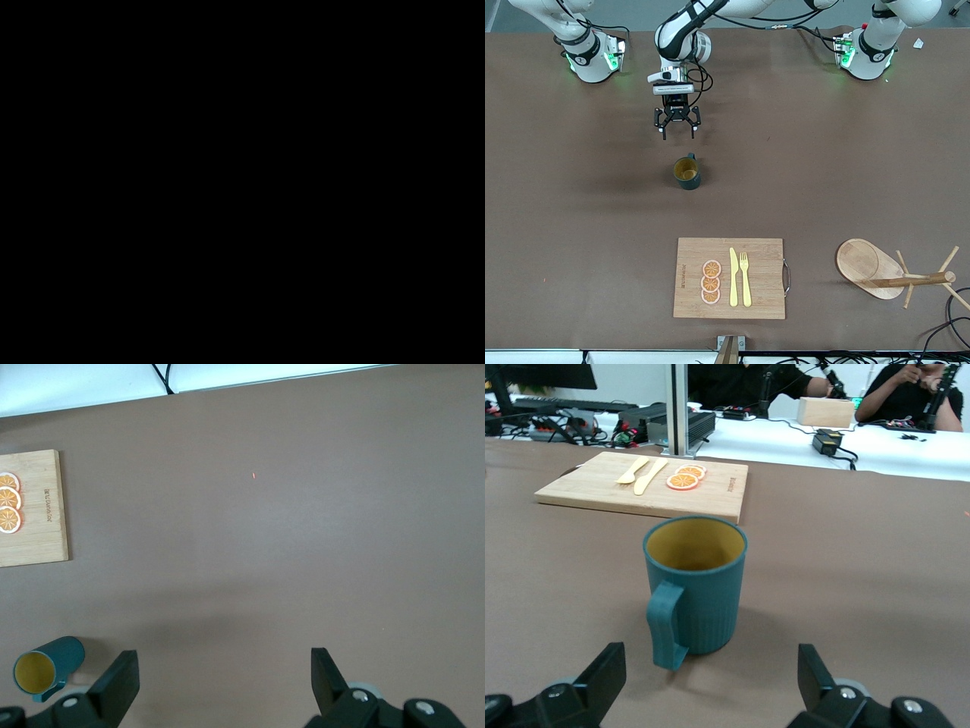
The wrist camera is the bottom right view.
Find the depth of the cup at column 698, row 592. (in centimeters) 21.1cm
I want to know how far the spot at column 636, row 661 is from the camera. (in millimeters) 246mm
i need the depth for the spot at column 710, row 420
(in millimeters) 904mm
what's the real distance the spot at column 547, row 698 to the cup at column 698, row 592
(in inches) 4.7in
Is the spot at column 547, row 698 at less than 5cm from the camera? no
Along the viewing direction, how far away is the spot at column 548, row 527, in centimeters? 41.3cm
